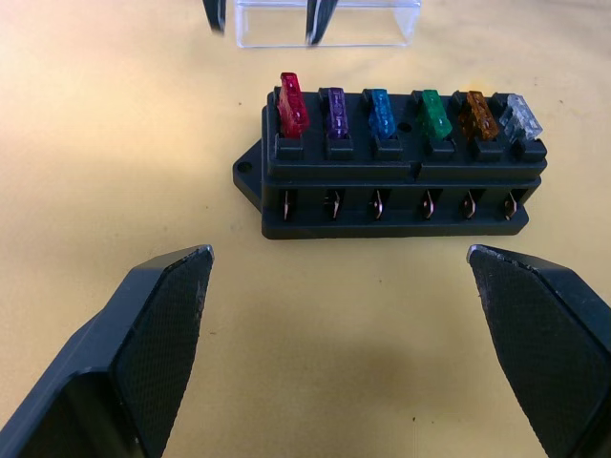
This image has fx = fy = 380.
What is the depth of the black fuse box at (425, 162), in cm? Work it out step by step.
Real size ≈ 11.4 cm
Opposite edges: (236, 162), (546, 162)
Size in pixels = 546 − 236 = 310 px
Depth = focal length × real size / size in pixels = 380 × 11.4 / 310 = 14.0 cm
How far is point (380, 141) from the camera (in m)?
0.13
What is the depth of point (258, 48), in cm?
20.4
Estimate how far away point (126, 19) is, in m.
0.21
